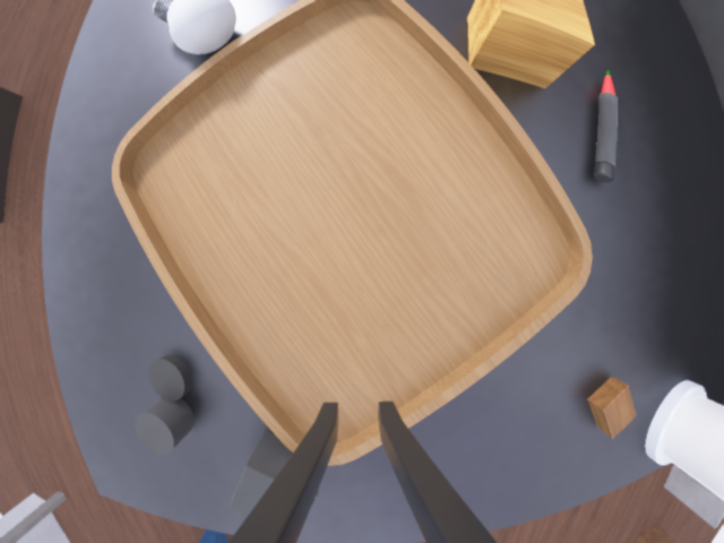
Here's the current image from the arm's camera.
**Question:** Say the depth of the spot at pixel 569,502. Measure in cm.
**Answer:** 20.2

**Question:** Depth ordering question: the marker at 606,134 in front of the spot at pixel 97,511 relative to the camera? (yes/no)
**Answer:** yes

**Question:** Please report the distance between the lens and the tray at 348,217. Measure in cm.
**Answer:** 18.7

